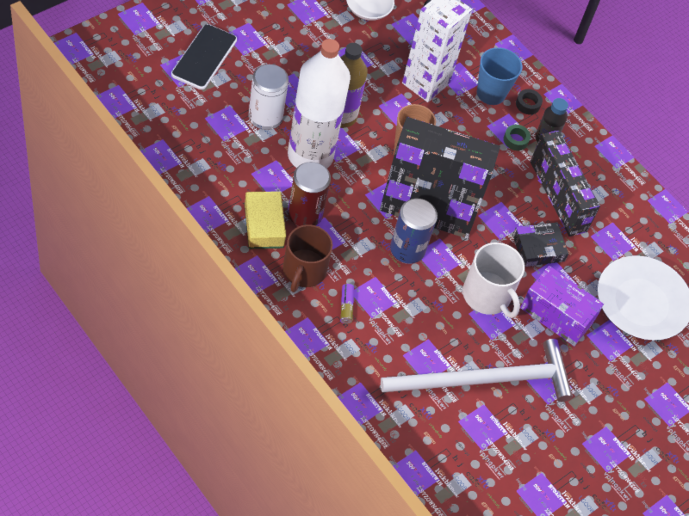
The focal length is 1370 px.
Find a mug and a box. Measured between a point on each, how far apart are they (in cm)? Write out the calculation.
Mug: at (307, 256), depth ≈ 246.5 cm
Box: at (440, 174), depth ≈ 240.2 cm
Gap in the image plane ≈ 27.6 cm
Depth gap = 246.5 - 240.2 = 6.3 cm
Straight-line distance = √(gap in the image plane² + depth gap²) = √(27.6² + 6.3²) = 28.3 cm
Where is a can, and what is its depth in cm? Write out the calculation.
Location: (308, 193)
Edge pixels: (291, 191), (326, 198)
Size in pixels = √((326 - 291)² + (198 - 191)²) = 36 px
Actual size ≈ 6.4 cm
Depth = focal length × actual size / size in pixels = 1370 × 6.4 / 36 = 243.6 cm
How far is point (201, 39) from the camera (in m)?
2.697
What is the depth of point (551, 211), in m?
2.594
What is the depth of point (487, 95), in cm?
268.6
